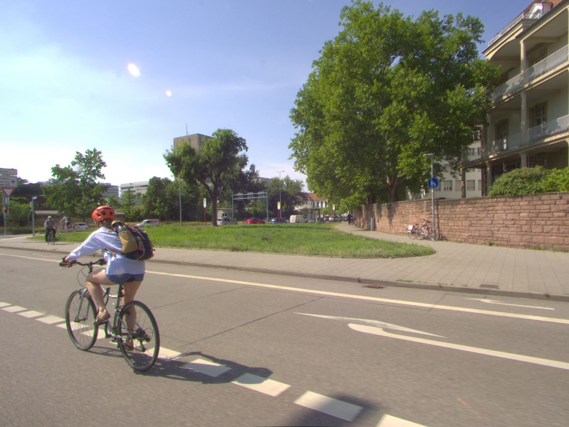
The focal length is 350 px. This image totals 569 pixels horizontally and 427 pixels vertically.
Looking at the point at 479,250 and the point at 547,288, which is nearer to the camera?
the point at 547,288

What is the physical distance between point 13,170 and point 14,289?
75.9 feet

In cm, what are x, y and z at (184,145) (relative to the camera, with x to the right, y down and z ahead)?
(-1108, -719, 3914)

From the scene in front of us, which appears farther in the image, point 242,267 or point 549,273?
point 242,267

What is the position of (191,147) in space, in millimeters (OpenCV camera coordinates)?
(-10493, -7165, 39840)

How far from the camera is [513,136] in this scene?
31.4 metres

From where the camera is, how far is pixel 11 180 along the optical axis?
86.4ft

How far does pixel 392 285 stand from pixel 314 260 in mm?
3942

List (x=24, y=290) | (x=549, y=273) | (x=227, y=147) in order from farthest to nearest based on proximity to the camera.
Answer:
(x=227, y=147) → (x=549, y=273) → (x=24, y=290)

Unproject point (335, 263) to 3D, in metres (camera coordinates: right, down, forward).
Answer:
(1.70, 1.58, 11.51)

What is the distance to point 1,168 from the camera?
25.9 m

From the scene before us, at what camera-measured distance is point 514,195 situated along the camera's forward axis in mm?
14676

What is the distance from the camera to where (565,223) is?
12955 mm

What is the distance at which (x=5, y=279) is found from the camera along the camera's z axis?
9.64 metres

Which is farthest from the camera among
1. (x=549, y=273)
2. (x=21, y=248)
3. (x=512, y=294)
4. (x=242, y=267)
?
(x=21, y=248)

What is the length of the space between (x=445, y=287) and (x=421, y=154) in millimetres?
16366

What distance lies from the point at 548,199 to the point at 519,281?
7.60m

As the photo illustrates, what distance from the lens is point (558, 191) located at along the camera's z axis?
13413 millimetres

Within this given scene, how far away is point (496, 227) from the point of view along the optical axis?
613 inches

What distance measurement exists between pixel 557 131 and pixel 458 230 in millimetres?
11916

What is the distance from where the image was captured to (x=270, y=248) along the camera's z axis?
48.2 feet

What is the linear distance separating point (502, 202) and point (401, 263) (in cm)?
752

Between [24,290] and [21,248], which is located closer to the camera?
[24,290]
